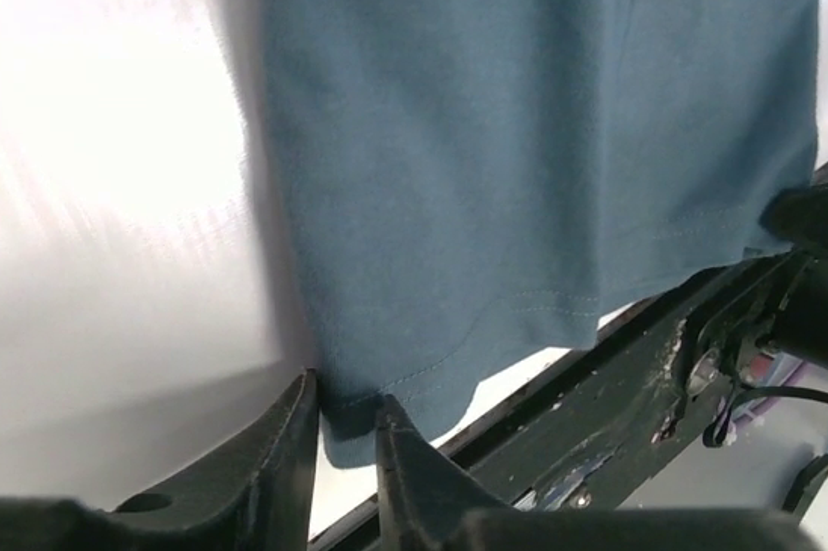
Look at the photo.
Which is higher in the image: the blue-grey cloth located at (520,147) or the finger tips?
The blue-grey cloth located at (520,147).
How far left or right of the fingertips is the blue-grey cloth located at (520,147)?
Right by 46 mm.
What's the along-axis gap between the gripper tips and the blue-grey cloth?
About 54 mm.
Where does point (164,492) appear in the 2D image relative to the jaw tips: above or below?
Below.
